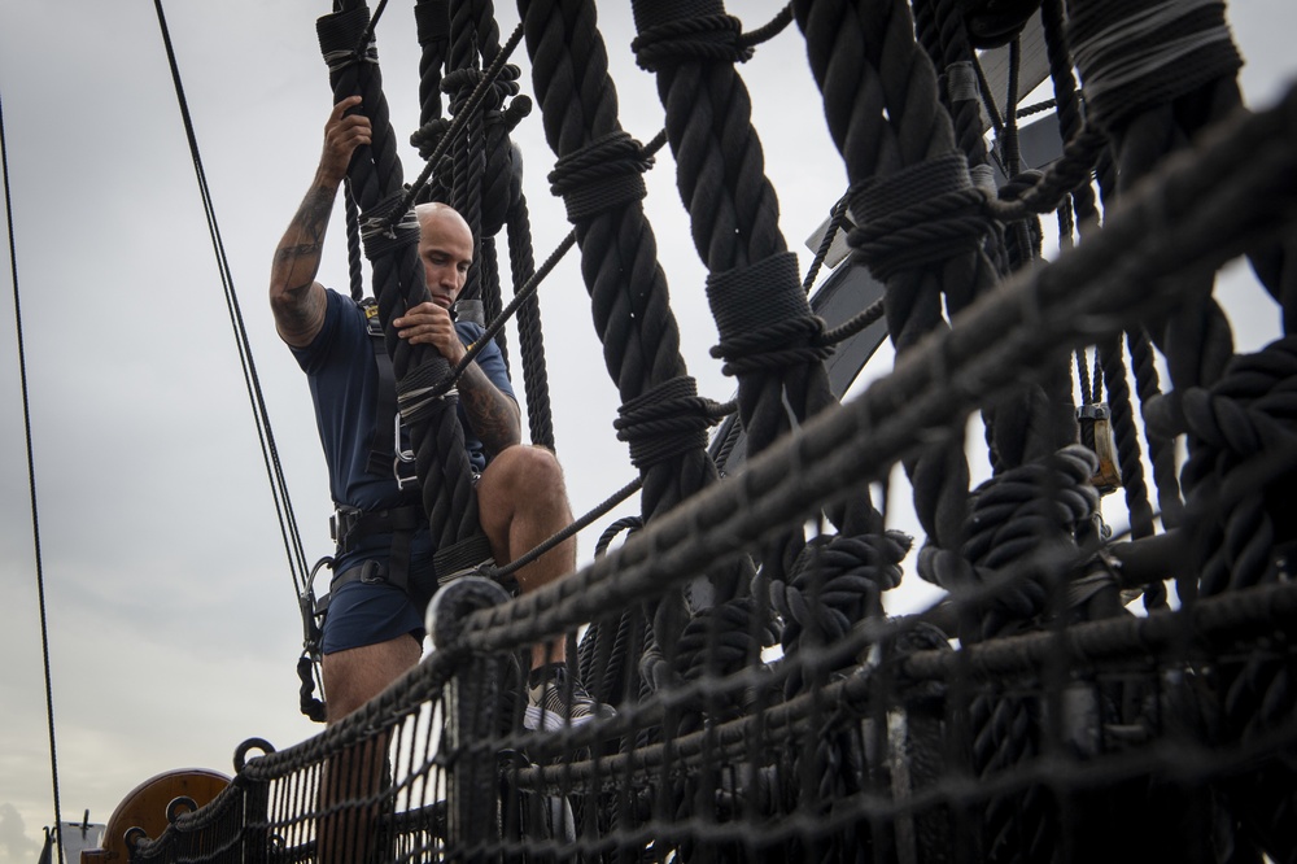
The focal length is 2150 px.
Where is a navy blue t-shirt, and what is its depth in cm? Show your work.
Position in the image: (357, 404)
Opposite edges: (349, 297), (372, 557)
Apparent size = √((372 - 349)² + (557 - 297)²) = 261 px
Real size ≈ 56.8 cm
Depth = focal length × real size / apparent size = 2150 × 56.8 / 261 = 467.9 cm
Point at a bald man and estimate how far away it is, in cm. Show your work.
Position in the image: (379, 496)
Opposite edges: (332, 112), (529, 724)
Apparent size = √((529 - 332)² + (724 - 112)²) = 643 px
Real size ≈ 136.2 cm
Depth = focal length × real size / apparent size = 2150 × 136.2 / 643 = 455.4 cm
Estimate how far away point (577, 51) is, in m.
3.641
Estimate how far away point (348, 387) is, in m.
4.667
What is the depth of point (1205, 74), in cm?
272.8
